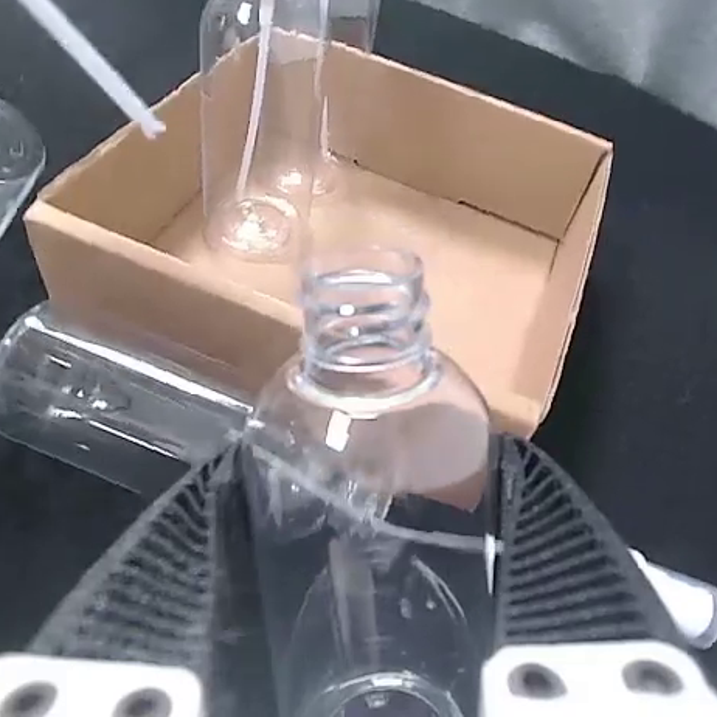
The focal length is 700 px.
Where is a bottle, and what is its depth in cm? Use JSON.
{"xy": [259, 25], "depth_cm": 22.4}
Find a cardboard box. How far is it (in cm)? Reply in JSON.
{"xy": [457, 174], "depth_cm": 31.3}
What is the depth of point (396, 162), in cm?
31.8
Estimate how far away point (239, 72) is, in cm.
23.7
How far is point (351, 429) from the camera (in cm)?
10.6
